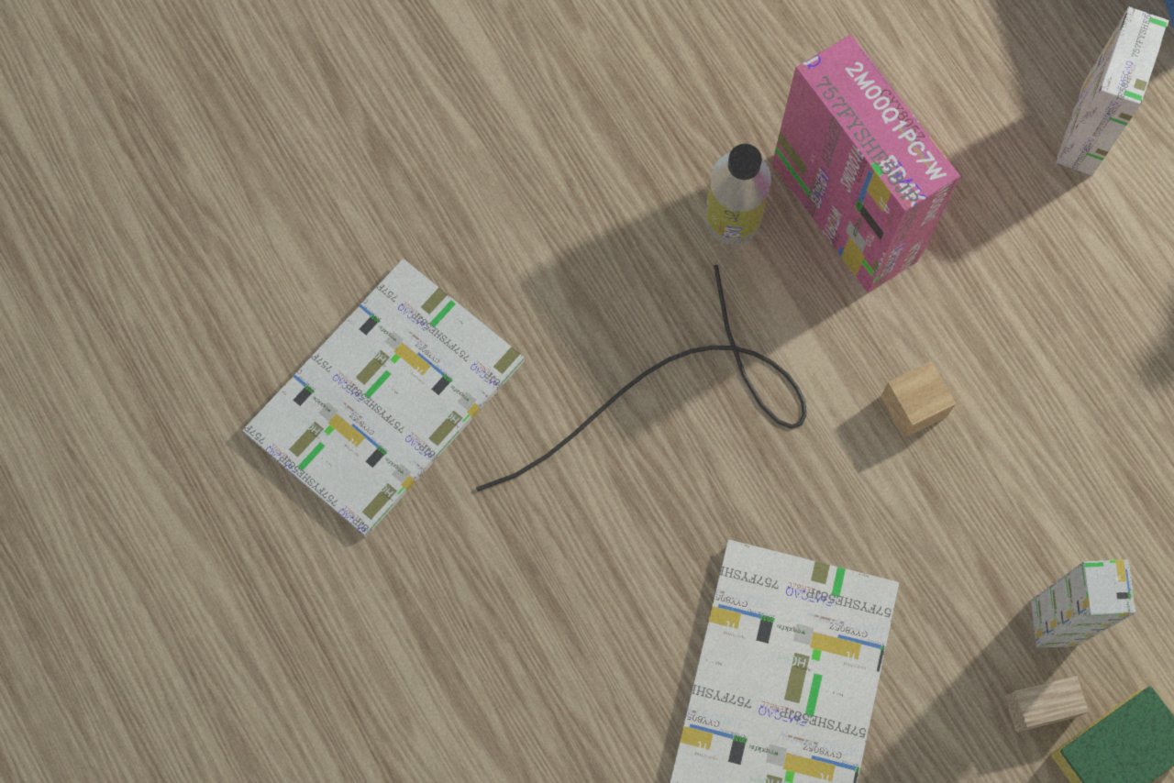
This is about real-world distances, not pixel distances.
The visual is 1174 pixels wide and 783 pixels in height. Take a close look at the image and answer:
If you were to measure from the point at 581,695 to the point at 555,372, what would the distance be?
30.5 centimetres

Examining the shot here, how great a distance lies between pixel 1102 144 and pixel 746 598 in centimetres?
54.8

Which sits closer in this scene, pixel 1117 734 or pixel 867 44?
pixel 1117 734

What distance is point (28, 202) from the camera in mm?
1748

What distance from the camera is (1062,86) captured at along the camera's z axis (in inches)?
70.26

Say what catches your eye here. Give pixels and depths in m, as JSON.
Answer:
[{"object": "block", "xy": [917, 399], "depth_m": 1.644}]

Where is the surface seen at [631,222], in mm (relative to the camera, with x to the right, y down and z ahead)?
(43, -165, 1743)

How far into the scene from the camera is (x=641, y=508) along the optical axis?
166.2 cm

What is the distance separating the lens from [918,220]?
1.58m

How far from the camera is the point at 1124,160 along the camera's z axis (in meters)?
1.76

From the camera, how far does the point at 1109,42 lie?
168.2 centimetres

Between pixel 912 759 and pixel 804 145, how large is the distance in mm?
565

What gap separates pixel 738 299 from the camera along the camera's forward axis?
5.644 ft

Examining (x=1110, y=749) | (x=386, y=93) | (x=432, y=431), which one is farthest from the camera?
(x=386, y=93)

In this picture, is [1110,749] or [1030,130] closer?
[1110,749]

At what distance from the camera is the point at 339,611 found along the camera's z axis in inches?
64.34

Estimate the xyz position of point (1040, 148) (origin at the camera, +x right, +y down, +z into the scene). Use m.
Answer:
(0.447, -0.240, 1.766)

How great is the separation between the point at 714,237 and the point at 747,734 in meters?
0.48
